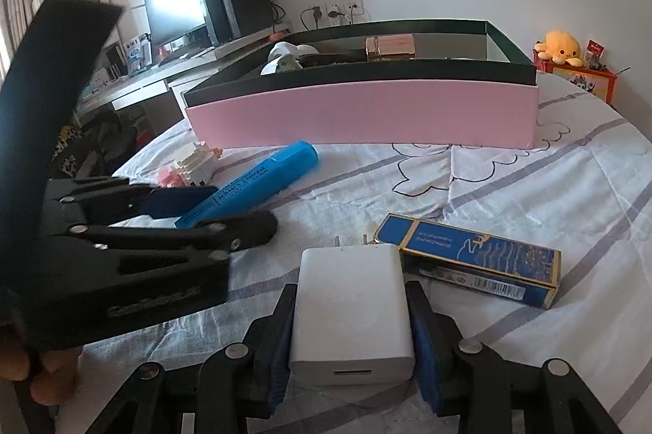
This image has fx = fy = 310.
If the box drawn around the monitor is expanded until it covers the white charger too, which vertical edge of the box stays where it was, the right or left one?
left
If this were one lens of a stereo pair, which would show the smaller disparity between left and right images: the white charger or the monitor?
the monitor
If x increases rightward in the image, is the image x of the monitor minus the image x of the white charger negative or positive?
negative
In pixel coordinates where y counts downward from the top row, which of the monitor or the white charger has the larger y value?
the white charger
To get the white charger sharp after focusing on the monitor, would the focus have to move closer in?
yes
